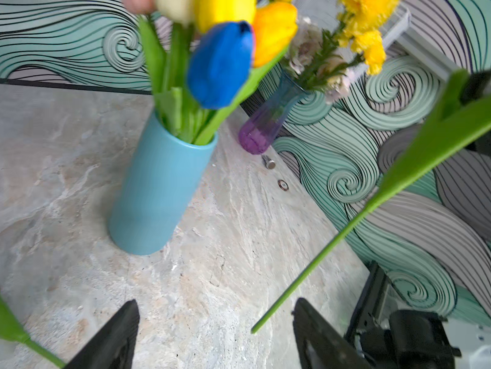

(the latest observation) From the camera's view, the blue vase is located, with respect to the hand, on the left.
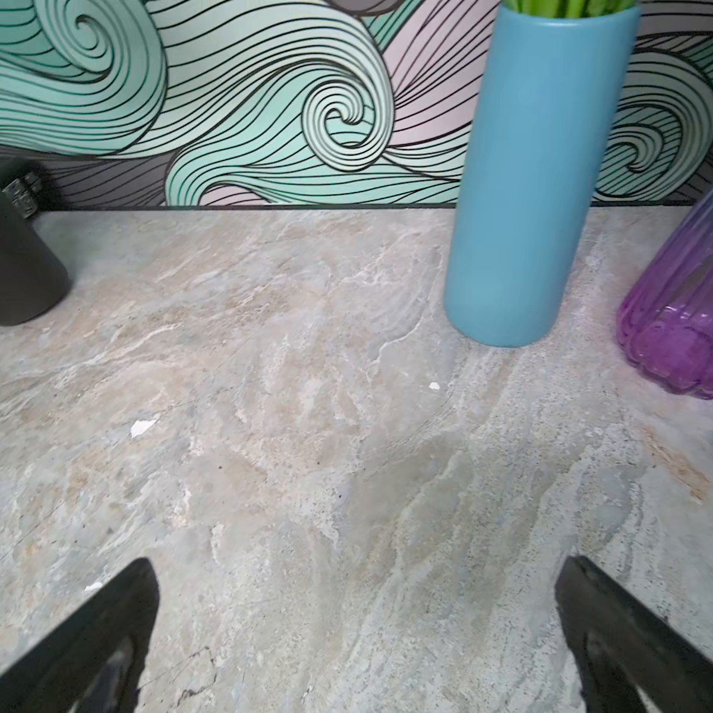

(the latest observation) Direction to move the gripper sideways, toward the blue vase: right.
